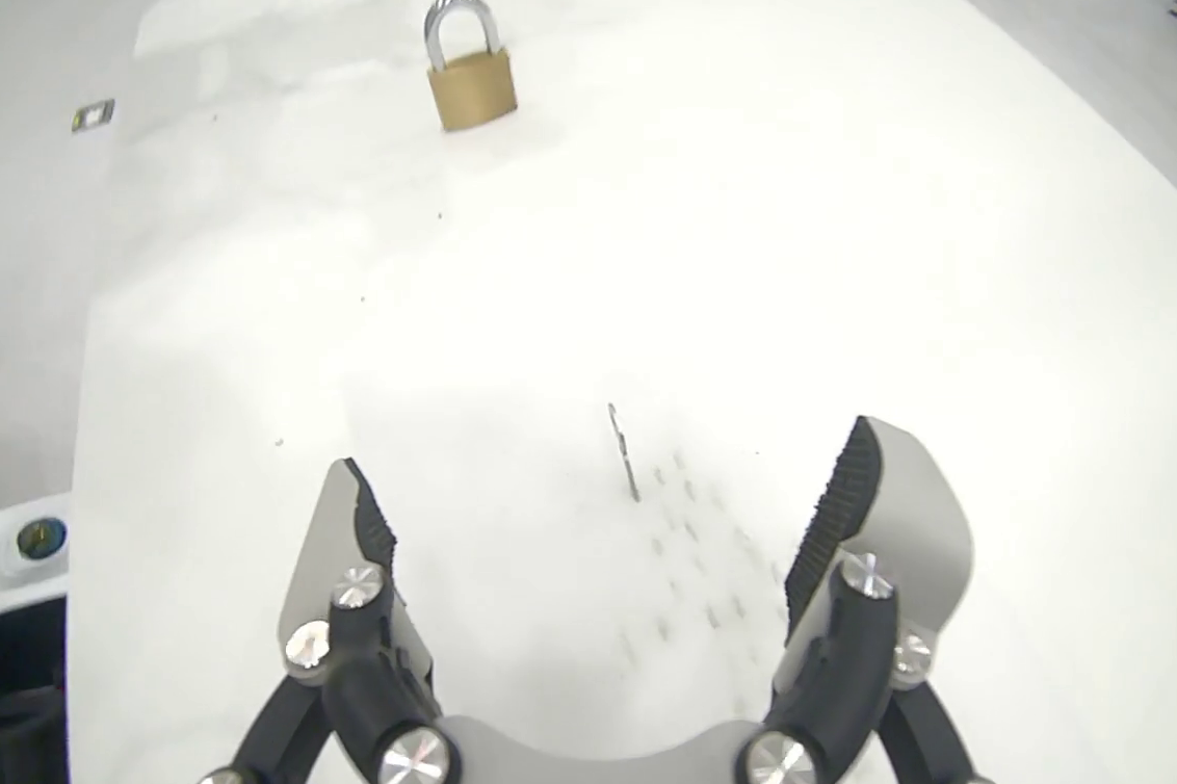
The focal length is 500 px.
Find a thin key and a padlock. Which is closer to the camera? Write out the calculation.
Thin key: pixel (623, 448), depth ≈ 19.4 cm
Padlock: pixel (469, 80), depth ≈ 26.4 cm
Depths: 19.4 < 26.4
Closer to the camera: thin key
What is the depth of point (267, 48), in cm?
33.7
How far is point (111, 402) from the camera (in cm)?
21.4
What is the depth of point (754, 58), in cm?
30.7
